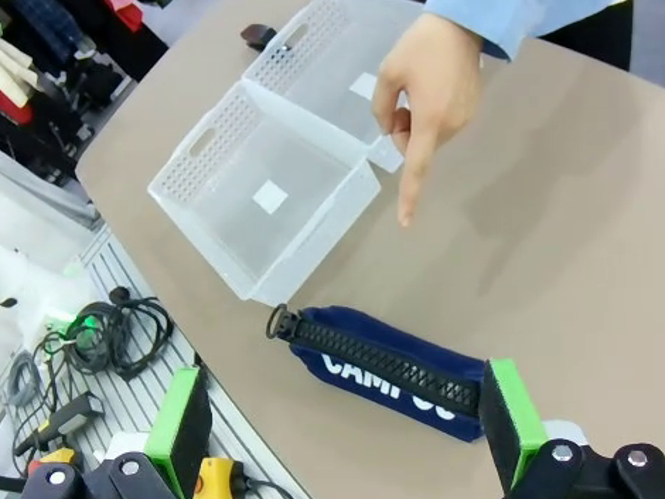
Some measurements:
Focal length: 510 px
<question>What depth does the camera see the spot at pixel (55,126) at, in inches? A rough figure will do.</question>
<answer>108 in.</answer>
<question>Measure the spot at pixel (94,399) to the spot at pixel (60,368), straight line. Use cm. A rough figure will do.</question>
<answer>10 cm.</answer>
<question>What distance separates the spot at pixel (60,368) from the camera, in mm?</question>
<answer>898 mm.</answer>
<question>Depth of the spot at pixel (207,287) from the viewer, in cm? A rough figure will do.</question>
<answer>69 cm.</answer>
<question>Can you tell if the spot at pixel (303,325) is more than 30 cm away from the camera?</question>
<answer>Yes.</answer>
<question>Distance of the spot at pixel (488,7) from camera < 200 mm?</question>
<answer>No.</answer>
